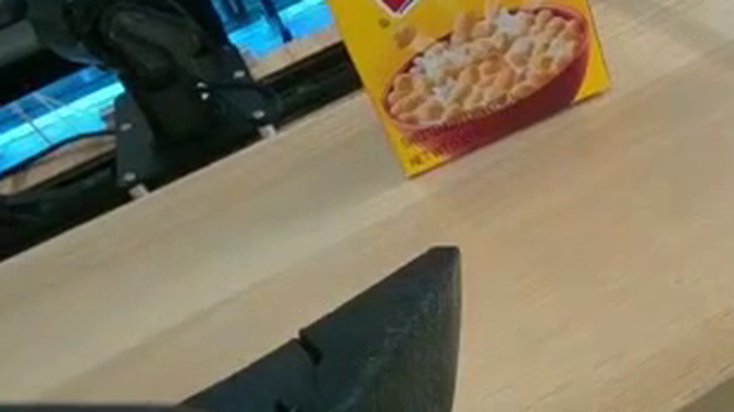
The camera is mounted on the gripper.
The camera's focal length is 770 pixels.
The camera sees pixel (x=601, y=25) at a depth of 27.5 centimeters.
The depth of pixel (x=89, y=348) is 24.1 centimeters.
The 3D distance between pixel (x=365, y=234) and pixel (x=246, y=277) comes to 3.6 centimeters.
From pixel (x=561, y=286) to pixel (x=601, y=25) it is 13.3 centimeters.
Measured point to point, pixel (x=456, y=186) and pixel (x=1, y=322) are 14.7 centimeters apart.
By my estimate, pixel (x=456, y=186) is 23.2 centimeters from the camera.
The camera sees pixel (x=246, y=277) at a depth of 23.7 centimeters.
Comparing pixel (x=1, y=322) and pixel (x=561, y=286), the smaller distance from the camera belongs to pixel (x=561, y=286).
